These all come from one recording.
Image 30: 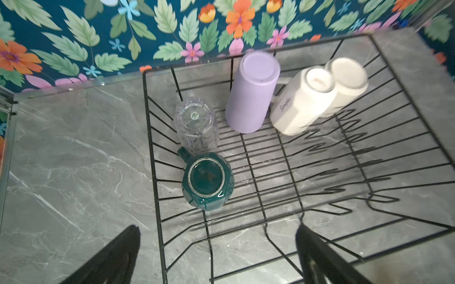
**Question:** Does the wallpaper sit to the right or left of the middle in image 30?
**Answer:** Left.

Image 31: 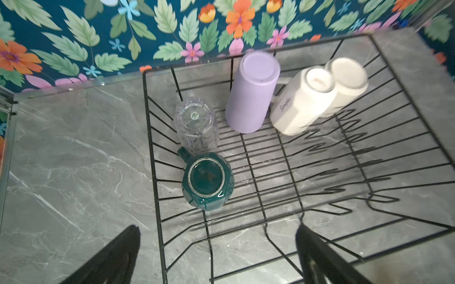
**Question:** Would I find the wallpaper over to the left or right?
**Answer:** Left.

